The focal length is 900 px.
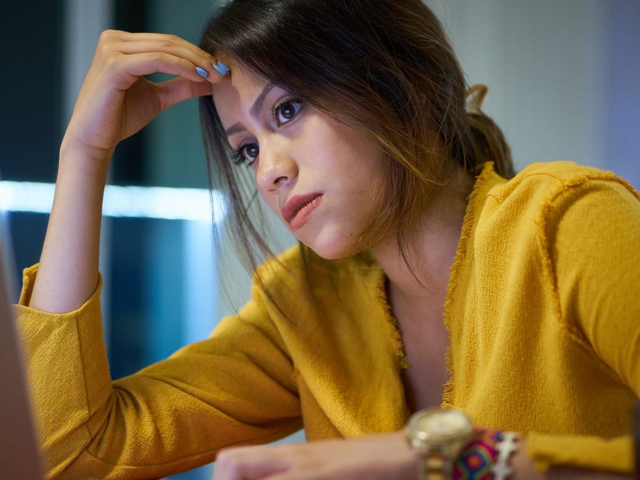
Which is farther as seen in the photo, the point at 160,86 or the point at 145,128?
the point at 145,128

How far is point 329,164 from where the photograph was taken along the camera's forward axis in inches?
43.0

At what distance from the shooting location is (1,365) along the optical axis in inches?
19.2

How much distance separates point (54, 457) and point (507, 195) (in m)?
0.62

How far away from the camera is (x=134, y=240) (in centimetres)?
338

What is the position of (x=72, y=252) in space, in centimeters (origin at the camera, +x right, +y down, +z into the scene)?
(-32, 2, 115)

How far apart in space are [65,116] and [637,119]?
6.43 ft

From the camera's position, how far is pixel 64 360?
1.11 m

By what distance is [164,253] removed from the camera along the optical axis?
339 centimetres

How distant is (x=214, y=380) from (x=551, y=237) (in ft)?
1.76

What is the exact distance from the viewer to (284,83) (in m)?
1.11

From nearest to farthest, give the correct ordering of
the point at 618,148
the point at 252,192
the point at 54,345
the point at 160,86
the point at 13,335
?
the point at 13,335 → the point at 54,345 → the point at 160,86 → the point at 252,192 → the point at 618,148

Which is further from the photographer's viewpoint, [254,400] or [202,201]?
[202,201]

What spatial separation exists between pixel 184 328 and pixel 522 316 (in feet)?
8.29

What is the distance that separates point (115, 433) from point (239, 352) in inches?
8.9

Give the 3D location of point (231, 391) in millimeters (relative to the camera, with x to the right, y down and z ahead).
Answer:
(-121, 208, 1236)

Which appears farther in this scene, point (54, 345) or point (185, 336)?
point (185, 336)

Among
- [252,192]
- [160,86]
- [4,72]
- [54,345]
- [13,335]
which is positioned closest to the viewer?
[13,335]

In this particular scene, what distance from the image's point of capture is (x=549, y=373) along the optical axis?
36.0 inches

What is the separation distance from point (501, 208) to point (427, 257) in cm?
23

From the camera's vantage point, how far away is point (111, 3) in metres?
3.32

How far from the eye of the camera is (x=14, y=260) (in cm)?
326

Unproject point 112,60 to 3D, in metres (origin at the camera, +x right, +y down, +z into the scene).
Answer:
(-0.28, -0.24, 1.21)
